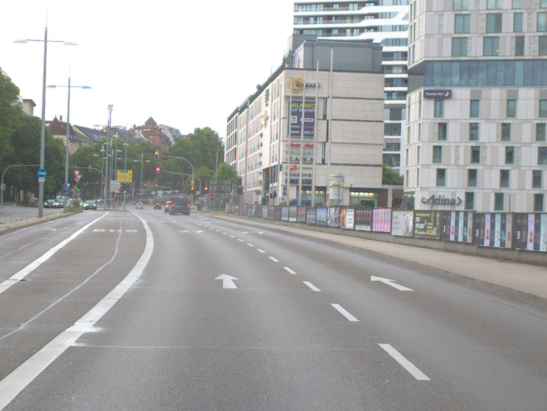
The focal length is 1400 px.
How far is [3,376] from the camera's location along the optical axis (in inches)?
488

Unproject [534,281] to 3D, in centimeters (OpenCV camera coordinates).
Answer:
(513, 148, 2758)

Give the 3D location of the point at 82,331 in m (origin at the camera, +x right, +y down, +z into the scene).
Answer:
(-2.35, 1.53, 17.17)

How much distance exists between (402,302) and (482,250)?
16294 millimetres

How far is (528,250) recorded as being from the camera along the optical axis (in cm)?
3407

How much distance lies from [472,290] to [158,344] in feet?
41.1

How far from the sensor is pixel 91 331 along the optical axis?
17.1 meters

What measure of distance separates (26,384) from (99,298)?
36.0 feet

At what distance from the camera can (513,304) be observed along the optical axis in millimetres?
23322

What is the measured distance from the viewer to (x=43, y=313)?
19725mm

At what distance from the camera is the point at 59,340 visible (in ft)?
51.8

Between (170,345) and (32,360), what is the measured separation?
7.13 ft

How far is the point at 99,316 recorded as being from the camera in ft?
62.9

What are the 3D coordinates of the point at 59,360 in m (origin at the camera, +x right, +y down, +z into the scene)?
(-2.11, 1.51, 13.77)

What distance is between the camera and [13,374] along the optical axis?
12.7 meters

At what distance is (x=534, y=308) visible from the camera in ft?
72.9
